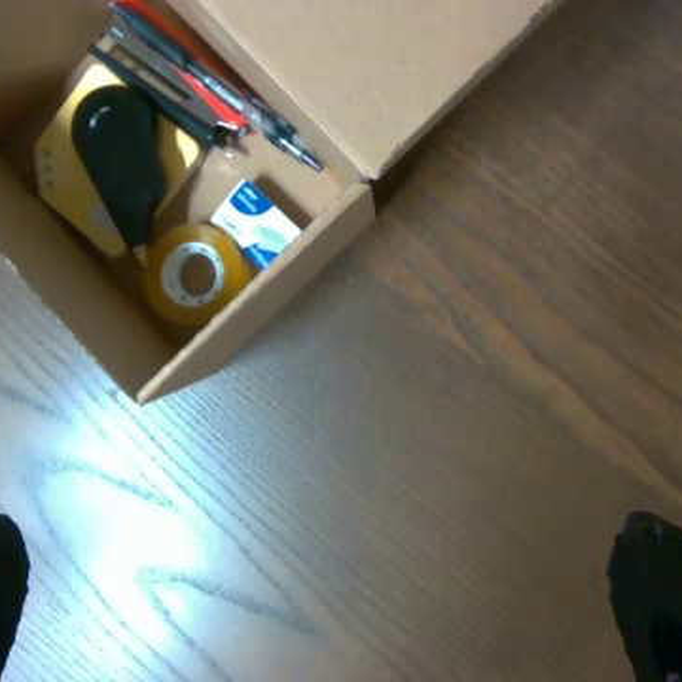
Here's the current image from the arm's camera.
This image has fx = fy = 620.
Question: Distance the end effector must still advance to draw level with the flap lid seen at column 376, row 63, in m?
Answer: 0.184 meters

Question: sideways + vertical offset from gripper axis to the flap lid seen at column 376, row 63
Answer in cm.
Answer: Right 2.4 centimeters; up 7.0 centimeters

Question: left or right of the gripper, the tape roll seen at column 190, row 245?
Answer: Left

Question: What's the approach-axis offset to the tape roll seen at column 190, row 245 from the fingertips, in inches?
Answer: 9.8 inches

